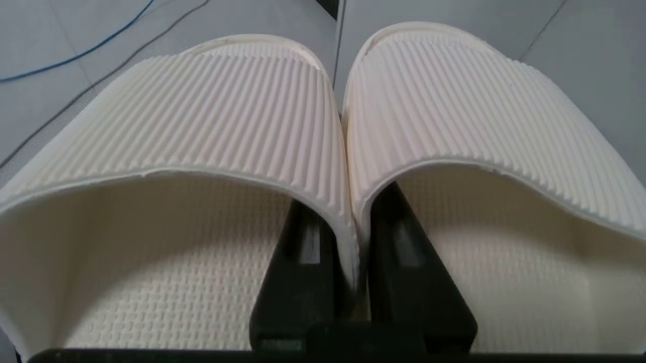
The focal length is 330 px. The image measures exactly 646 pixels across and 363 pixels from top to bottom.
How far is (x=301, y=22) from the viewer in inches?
35.00

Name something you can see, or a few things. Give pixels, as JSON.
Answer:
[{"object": "white slippers", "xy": [333, 131]}]

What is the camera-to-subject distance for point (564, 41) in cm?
42.9

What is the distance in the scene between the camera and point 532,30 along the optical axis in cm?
45.2

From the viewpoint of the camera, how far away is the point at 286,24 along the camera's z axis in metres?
0.948
